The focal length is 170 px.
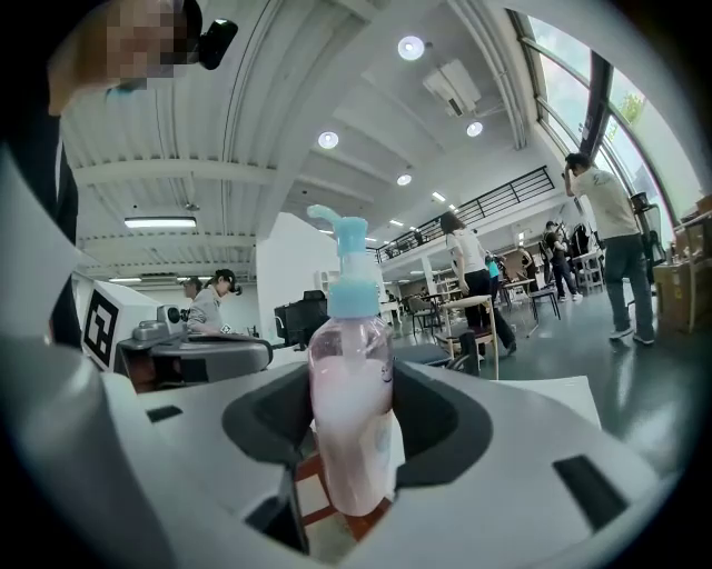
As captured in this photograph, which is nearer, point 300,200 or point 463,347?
point 463,347

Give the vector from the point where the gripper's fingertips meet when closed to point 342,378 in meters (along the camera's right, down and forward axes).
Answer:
(0.001, -0.005, -0.031)

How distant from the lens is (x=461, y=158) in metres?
4.296

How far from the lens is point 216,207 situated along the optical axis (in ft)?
6.657

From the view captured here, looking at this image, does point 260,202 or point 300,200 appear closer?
point 260,202

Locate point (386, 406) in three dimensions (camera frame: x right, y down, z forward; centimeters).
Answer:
(1.8, 7.0, 8.1)

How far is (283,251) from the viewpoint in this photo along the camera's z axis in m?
3.395

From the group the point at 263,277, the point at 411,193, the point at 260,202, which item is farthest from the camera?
the point at 411,193

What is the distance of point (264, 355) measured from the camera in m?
0.127

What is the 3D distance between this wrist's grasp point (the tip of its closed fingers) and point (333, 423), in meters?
0.041

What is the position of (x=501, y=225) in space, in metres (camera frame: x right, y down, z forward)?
(4.238, -1.625, 3.844)

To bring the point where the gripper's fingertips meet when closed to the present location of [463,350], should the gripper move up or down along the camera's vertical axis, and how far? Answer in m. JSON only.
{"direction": "down", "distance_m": 0.119}

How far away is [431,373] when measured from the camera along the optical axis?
7.0cm

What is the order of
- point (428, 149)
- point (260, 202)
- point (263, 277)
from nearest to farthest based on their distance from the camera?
point (260, 202) < point (263, 277) < point (428, 149)

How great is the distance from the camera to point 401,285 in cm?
728.5

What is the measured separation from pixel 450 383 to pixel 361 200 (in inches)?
300.06

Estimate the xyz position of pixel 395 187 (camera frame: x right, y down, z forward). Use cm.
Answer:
(166.4, -387.4, 632.3)

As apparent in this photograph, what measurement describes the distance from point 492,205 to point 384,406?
638.8 centimetres

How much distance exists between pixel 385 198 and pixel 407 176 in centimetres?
191.3

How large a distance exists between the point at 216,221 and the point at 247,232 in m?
0.684

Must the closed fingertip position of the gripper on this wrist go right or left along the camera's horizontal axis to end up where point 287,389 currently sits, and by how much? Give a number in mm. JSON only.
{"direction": "left", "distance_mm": 25}

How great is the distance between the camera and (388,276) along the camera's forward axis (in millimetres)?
7095

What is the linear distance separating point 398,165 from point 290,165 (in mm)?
5329

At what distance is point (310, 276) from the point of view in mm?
3775

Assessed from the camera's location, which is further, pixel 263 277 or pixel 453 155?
pixel 453 155

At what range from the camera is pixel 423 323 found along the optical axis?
353.1 centimetres

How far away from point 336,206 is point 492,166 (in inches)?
234.15
